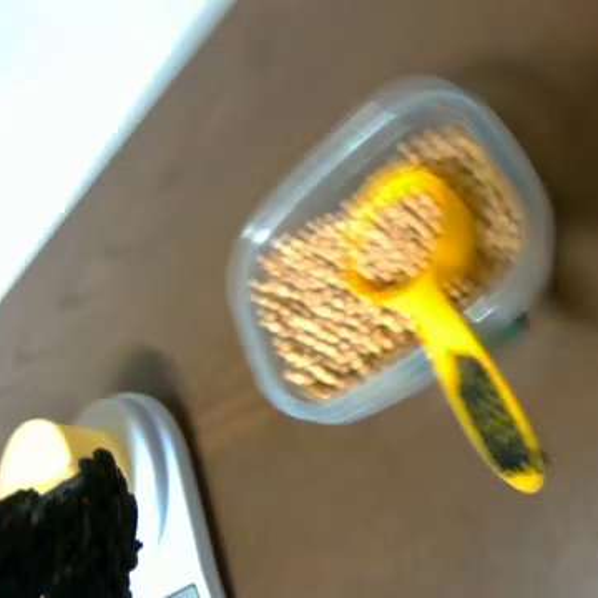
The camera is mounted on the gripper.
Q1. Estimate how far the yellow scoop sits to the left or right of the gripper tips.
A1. 0.037 metres right

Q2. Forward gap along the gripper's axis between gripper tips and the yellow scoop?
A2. approximately 0.083 metres

